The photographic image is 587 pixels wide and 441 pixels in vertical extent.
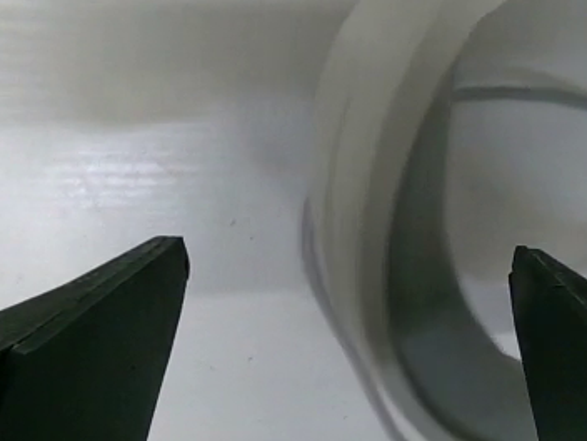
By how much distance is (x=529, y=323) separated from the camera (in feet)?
0.414

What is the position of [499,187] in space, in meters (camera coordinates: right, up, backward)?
(0.070, 0.011, -0.216)

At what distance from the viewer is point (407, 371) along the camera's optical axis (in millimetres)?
146

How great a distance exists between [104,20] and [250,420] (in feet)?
0.493

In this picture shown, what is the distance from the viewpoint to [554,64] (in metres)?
0.196

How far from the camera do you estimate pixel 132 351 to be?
12.8 centimetres

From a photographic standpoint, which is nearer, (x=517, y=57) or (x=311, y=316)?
(x=517, y=57)

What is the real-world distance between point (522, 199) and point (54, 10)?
155mm

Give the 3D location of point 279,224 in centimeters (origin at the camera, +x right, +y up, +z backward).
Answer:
(-0.4, -0.1, -21.0)

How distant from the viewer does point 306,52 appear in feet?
0.602

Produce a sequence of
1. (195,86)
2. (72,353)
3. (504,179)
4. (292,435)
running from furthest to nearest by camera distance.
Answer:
(292,435) > (504,179) > (195,86) > (72,353)

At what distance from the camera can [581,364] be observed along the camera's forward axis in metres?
0.096

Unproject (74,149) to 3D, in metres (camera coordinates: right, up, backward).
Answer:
(-0.060, 0.020, -0.188)

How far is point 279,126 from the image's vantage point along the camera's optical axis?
0.193m

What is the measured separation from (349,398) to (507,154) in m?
0.110

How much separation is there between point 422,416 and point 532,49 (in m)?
0.115

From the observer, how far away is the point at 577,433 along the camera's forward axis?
0.097 m

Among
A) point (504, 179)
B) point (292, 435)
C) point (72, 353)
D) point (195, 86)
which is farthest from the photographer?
point (292, 435)

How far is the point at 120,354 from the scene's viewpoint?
0.121 meters

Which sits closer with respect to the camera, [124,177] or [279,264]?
[124,177]

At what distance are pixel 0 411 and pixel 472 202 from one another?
166mm

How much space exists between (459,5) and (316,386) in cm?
16.8

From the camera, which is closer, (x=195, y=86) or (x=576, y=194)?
(x=195, y=86)
